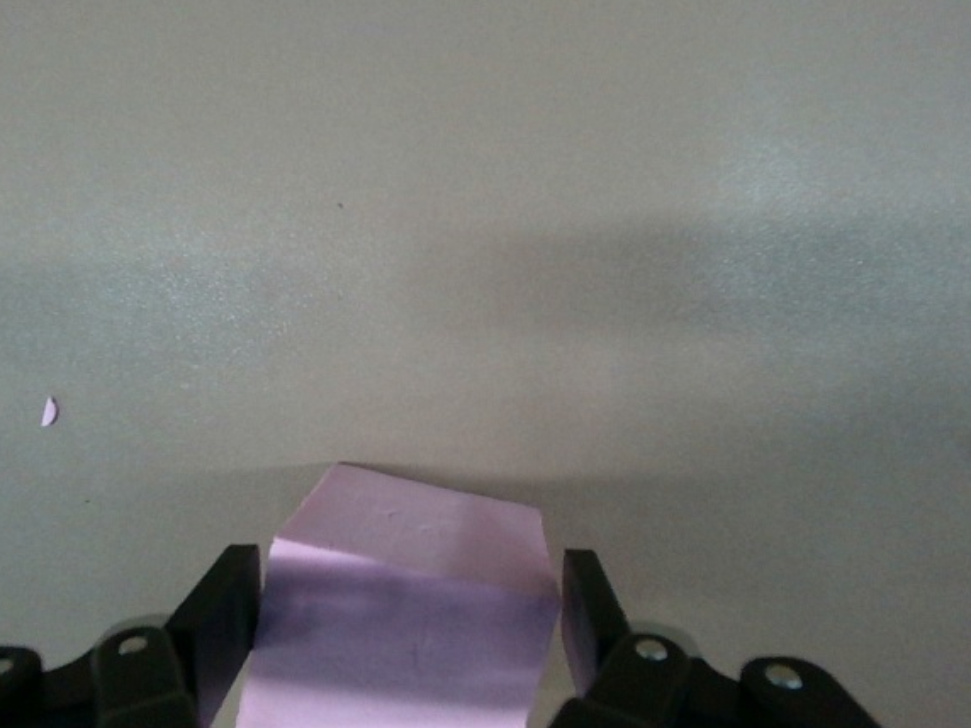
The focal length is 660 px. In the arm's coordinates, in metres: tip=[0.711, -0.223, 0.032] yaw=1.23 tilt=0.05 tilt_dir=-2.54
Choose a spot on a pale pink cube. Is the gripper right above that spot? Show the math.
Pale pink cube: at (403, 628)
Where the gripper would land: (410, 593)
Offset right in the image ≈ 0.000 m
Offset up in the image ≈ 0.000 m
Image right, in the arm's axes = (cos(yaw), sin(yaw)) = (cos(1.23), sin(1.23)) = (0.334, 0.942)
Image up, in the arm's axes = (-sin(yaw), cos(yaw)) = (-0.942, 0.334)
Move = offset right × image right + offset up × image up = 0.000 × (0.334, 0.942) + 0.000 × (-0.942, 0.334) = (0.000, 0.000) m
New position = tip + move = (0.711, -0.223) + (0.000, 0.000) = (0.711, -0.223) m
Distance to move = √(0.000² + 0.000²) = 0.000 m
Lined up (within 0.02 m)? 0.000 < 0.02, so yes
